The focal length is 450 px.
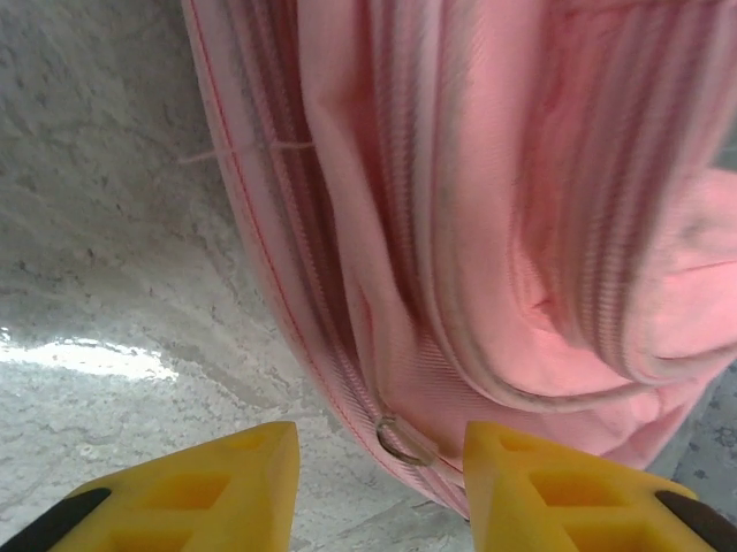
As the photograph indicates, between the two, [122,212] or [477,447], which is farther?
[122,212]

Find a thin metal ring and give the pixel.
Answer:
[403, 439]

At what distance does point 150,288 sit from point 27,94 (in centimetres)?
5.1

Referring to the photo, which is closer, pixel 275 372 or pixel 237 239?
pixel 237 239

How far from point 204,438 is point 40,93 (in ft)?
0.35

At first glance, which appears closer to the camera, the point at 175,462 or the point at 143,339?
the point at 175,462

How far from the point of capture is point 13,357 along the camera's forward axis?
108mm

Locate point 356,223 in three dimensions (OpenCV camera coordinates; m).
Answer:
(-0.003, -0.010, 0.086)

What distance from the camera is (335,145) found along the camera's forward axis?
80 mm

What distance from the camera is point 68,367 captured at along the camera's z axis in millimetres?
116

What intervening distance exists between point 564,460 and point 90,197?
0.12m

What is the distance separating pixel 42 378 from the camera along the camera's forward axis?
11.3 centimetres

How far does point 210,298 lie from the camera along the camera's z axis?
0.13 meters

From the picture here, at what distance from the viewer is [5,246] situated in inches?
3.96

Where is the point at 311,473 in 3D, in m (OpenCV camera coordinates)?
(-0.025, 0.079, 0.181)

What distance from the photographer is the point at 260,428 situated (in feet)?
0.28

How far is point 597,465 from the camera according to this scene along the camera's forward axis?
0.07 meters
